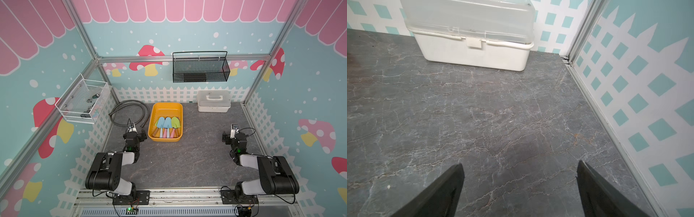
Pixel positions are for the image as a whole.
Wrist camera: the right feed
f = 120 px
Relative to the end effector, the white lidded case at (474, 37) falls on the left.
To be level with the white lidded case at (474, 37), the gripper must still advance nine inches.
